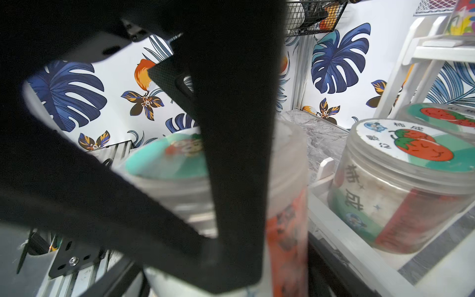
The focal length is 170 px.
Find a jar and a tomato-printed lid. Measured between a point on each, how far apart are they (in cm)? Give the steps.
Jar: pixel (403, 185), depth ≈ 12.0 cm
Tomato-printed lid: pixel (421, 145), depth ≈ 12.9 cm
Offset across the image ≈ 3.6 cm
Depth offset = 12.9 - 12.0 = 0.9 cm
Distance = √(offset across the image² + depth offset²) = √(3.6² + 0.9²) = 3.7 cm
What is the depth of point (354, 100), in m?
0.57
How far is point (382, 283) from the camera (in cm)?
12.4
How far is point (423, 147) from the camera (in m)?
0.13
